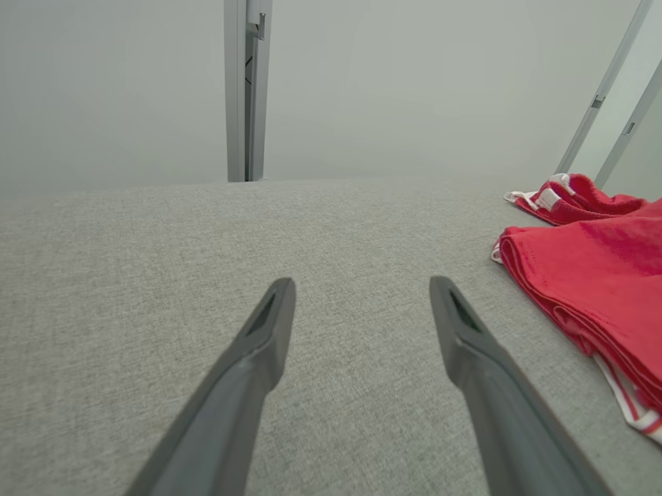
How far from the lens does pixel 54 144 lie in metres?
0.465

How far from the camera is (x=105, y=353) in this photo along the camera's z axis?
0.149m

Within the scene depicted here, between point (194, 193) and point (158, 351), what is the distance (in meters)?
0.177

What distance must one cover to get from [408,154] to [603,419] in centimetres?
65.4

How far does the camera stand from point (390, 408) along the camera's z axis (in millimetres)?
142

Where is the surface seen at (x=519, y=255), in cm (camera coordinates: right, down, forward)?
(13.2, 0.5, 22.8)

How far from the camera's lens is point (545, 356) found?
0.179 m

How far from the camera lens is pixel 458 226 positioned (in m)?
0.301

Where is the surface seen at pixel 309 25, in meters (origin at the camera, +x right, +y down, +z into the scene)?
(-0.034, -0.340, 0.516)

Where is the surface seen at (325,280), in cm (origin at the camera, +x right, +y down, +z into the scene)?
(-0.3, 1.9, 20.6)

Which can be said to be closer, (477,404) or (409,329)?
(477,404)

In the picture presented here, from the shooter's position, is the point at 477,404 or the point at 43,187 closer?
the point at 477,404

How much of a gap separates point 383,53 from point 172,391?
2.019 feet

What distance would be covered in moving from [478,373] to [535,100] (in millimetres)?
945

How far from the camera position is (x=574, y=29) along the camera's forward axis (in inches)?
27.64

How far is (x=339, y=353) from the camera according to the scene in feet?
0.532

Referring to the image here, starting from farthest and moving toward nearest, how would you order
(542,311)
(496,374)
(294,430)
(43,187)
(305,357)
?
(43,187), (542,311), (305,357), (294,430), (496,374)

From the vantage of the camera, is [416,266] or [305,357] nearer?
[305,357]

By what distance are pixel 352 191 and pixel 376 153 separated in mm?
391

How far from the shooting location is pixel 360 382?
0.151 metres

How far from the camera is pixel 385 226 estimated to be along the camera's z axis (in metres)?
0.278

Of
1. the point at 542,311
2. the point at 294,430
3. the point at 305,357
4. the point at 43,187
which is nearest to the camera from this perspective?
the point at 294,430

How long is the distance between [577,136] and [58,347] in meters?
1.198
